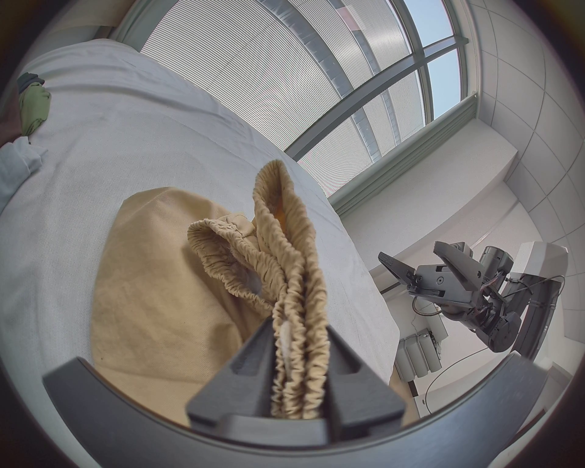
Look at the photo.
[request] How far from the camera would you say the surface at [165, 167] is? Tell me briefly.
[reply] Close to 0.205 meters.
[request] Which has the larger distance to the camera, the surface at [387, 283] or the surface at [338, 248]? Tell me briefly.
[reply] Looks like the surface at [387, 283].
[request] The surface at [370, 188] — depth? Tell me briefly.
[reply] 1.689 meters, roughly.
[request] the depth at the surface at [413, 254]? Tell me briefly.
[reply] Close to 1.941 meters.
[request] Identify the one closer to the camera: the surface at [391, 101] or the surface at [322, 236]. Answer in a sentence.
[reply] The surface at [322, 236] is nearer.
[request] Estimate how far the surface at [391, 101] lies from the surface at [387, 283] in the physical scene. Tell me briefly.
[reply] approx 2.243 meters
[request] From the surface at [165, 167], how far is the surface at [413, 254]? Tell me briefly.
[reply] Around 2.658 meters.
